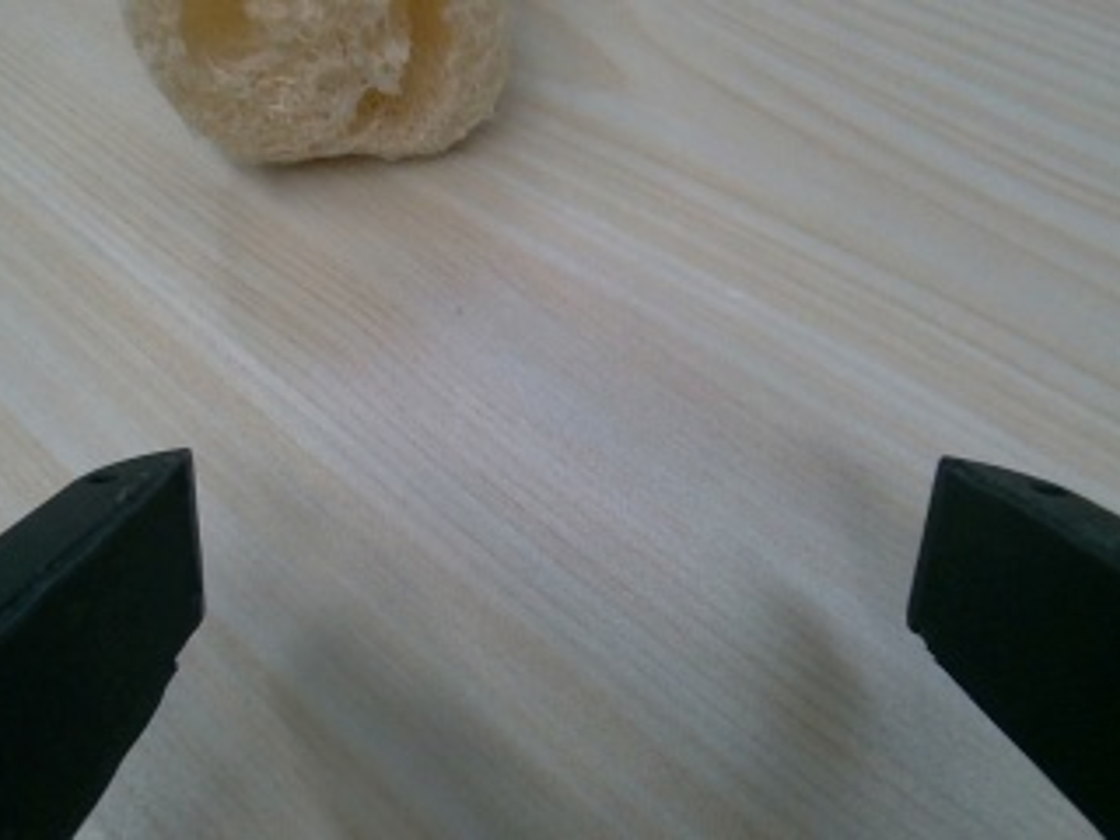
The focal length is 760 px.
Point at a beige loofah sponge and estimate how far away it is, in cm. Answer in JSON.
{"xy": [306, 78], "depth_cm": 12.8}
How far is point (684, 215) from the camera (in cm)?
14.5
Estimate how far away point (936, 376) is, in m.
0.13
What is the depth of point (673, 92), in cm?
16.1
